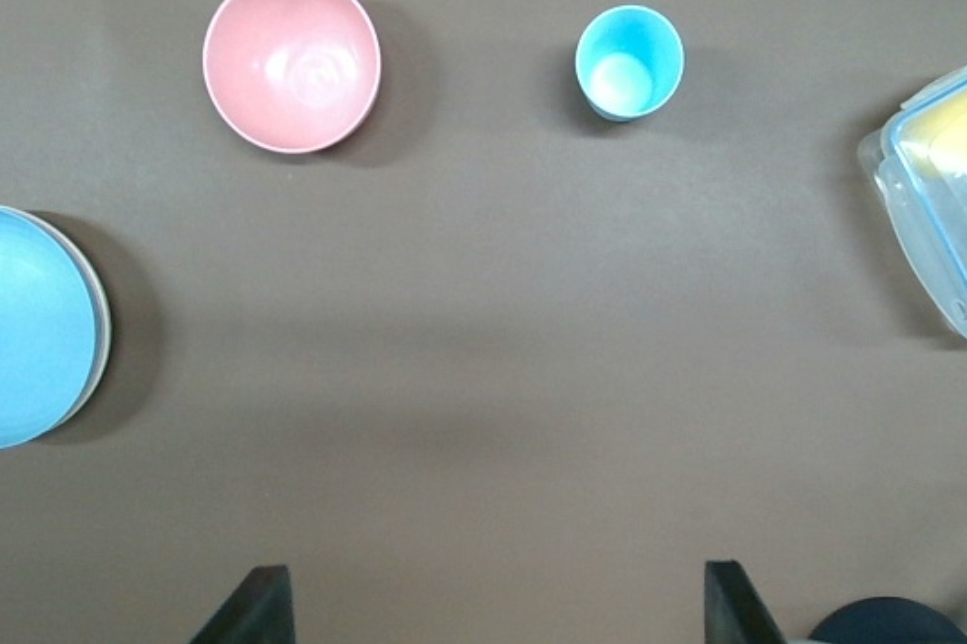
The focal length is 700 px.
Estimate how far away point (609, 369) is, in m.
0.59
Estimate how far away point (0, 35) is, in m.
0.57
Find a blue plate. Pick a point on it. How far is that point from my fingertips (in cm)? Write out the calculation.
Where the fingertips would meet: pixel (501, 572), depth ≈ 16.4 cm
Blue plate: pixel (20, 326), depth ≈ 57.7 cm
Forward = object depth − fingertip depth = 57.7 − 16.4 = 41.3 cm
Right of the fingertips ≈ -42.8 cm
Down from the fingertips ≈ -5.2 cm
Total distance = √(forward² + right² + down²) = √(41.3² + (-42.8)² + (-5.2)²) = 59.7 cm
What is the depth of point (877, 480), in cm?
59.8
